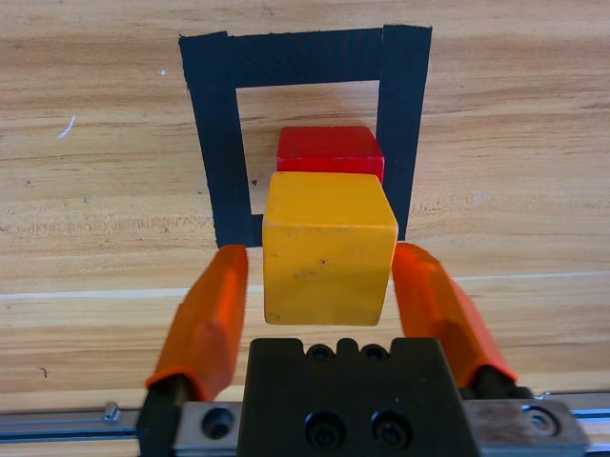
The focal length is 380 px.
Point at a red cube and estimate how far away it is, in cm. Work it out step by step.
Position in the image: (329, 151)
Edge pixels: (278, 144), (382, 154)
Size in pixels = sqrt((382 - 278)^2 + (154 - 144)^2) = 104 px
True size ≈ 4.1 cm
Depth = focal length * true size / size in pixels = 380 * 4.1 / 104 = 15.0 cm
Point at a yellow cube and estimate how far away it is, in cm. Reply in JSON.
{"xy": [329, 248], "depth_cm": 10.9}
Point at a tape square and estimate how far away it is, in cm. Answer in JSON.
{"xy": [305, 57], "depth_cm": 15.4}
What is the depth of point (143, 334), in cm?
23.8
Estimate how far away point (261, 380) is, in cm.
7.3
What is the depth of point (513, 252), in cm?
20.9
